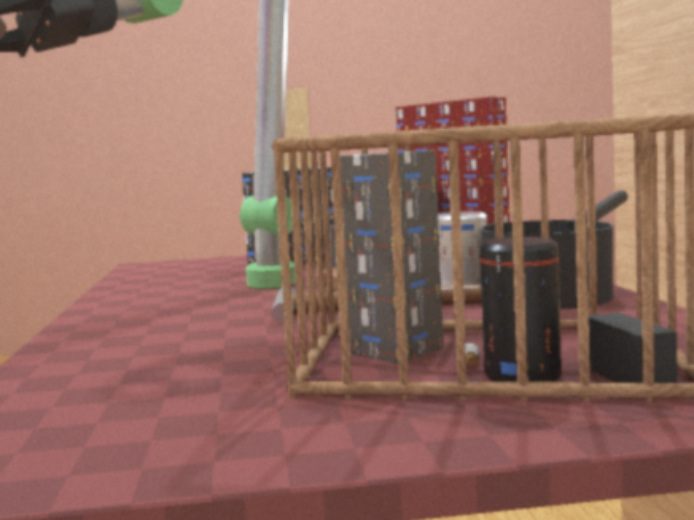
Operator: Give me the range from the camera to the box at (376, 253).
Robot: 70.1 cm
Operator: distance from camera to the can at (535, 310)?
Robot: 60.7 cm
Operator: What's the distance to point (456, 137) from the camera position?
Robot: 56.4 cm
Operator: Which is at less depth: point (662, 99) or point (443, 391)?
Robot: Point (443, 391)
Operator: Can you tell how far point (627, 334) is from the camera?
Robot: 59.8 cm
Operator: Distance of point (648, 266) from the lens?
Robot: 56.1 cm
